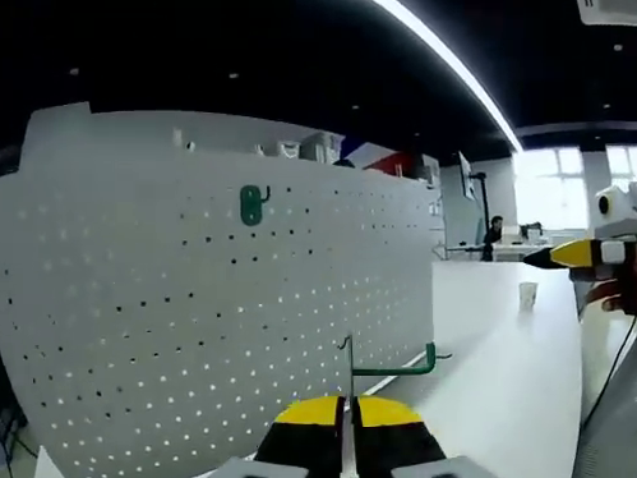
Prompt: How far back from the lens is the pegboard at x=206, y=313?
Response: That's 252 mm.

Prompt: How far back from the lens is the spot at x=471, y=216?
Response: That's 4780 mm.

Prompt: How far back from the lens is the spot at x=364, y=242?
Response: That's 406 mm.

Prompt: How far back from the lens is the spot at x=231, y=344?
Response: That's 266 mm.

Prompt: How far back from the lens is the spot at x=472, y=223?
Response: That's 4750 mm.

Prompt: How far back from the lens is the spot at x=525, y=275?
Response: That's 1143 mm.

